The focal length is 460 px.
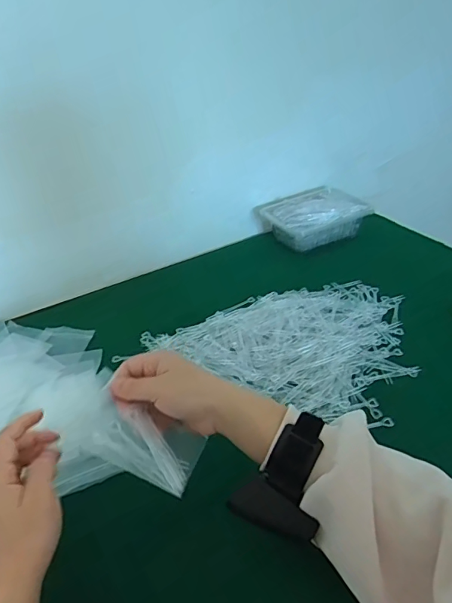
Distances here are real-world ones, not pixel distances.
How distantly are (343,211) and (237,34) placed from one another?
418mm

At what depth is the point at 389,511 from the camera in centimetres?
34.3

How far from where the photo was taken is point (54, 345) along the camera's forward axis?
649mm

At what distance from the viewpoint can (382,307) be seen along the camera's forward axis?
66.1 cm

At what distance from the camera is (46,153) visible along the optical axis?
0.853 m

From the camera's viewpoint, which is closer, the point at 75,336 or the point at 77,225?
the point at 75,336

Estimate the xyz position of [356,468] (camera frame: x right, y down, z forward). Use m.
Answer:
(0.101, 0.129, 0.355)

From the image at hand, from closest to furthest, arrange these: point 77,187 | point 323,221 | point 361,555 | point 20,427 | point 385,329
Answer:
point 361,555, point 20,427, point 385,329, point 323,221, point 77,187

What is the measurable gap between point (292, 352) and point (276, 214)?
0.318 meters

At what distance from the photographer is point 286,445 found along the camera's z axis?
0.384m

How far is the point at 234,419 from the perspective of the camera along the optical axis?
398mm

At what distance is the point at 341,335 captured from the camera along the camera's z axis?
24.06 inches

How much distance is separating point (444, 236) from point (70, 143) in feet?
4.702

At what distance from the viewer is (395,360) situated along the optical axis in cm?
58.9

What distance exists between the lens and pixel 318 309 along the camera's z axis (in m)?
0.662

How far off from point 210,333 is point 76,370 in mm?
180

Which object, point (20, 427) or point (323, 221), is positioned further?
point (323, 221)

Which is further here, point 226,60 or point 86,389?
point 226,60

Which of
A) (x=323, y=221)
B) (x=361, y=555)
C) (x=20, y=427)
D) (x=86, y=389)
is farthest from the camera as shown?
(x=323, y=221)

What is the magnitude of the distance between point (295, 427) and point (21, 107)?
747mm

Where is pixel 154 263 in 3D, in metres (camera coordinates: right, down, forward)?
(-0.141, -0.074, 0.922)

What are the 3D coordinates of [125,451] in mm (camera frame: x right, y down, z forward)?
(-84, 125, 388)

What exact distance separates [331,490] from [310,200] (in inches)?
23.40
